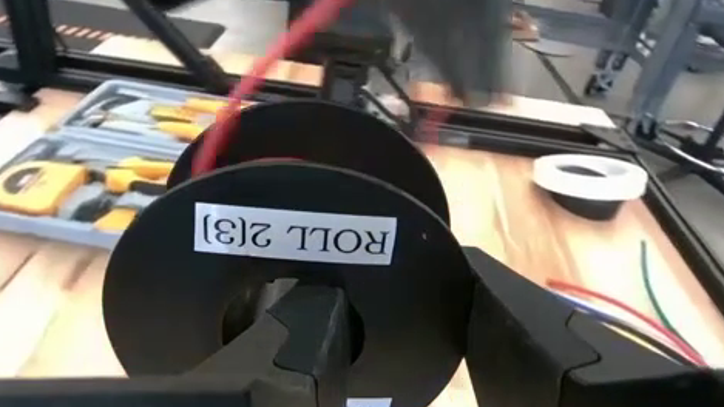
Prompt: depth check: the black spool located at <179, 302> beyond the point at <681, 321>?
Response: no

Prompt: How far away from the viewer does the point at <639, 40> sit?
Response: roughly 282.1 cm

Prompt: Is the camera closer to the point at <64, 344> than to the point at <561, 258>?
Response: yes

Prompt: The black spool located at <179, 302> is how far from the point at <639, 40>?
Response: roughly 332.0 cm

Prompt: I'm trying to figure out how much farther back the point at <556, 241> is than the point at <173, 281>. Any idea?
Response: roughly 40.9 cm

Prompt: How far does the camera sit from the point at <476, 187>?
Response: roughly 55.8 cm

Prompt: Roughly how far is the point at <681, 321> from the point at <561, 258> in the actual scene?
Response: roughly 11.0 cm

